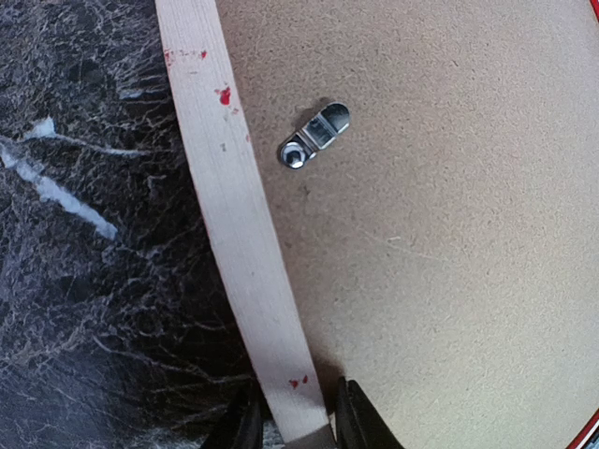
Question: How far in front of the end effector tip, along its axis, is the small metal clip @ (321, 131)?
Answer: 1.2 inches

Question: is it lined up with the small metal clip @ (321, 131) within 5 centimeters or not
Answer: Nope

